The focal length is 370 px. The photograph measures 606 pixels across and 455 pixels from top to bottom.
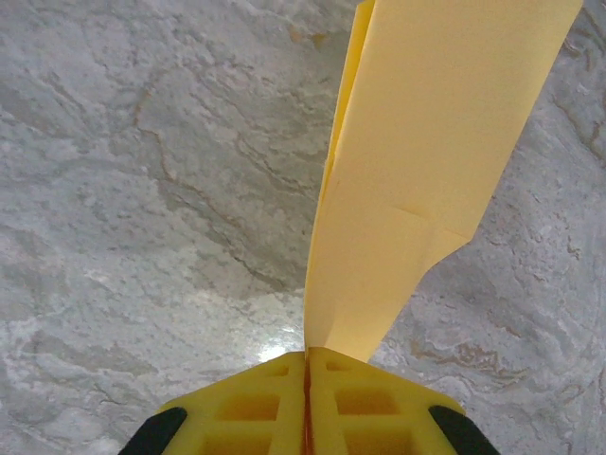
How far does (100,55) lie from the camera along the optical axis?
96 mm

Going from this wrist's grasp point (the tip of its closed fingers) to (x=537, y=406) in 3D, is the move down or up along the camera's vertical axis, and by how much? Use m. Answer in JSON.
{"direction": "down", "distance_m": 0.060}

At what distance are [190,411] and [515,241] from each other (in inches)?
5.85

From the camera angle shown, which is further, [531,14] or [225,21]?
[531,14]

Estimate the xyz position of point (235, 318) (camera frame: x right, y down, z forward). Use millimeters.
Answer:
(-24, 32, 128)

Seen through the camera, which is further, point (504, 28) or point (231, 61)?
point (504, 28)

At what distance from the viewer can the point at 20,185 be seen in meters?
0.10

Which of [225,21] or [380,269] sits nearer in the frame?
[225,21]

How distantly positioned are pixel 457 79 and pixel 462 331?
10.6cm

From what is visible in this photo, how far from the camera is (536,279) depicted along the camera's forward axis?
0.557 feet

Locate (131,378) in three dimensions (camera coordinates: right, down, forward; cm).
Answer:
(-5.8, 5.0, 12.2)

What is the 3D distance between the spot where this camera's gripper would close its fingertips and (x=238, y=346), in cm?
4.6

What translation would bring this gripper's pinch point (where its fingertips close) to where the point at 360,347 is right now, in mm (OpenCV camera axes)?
(21, 11, 52)

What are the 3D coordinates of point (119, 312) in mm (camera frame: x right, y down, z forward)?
(-58, 26, 115)

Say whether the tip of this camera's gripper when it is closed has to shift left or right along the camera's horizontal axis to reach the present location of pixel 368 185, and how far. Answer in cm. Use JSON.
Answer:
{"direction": "right", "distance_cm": 2.1}

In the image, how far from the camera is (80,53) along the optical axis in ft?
0.31

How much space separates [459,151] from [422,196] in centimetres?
2.2

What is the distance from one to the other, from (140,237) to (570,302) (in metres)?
0.20

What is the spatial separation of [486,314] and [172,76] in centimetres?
15.7

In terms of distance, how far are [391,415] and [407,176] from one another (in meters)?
0.09

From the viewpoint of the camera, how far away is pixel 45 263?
0.345 ft

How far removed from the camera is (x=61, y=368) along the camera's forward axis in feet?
0.38

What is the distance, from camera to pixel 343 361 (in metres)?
0.08

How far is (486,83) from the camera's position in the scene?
131 millimetres

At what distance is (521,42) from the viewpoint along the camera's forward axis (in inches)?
5.16
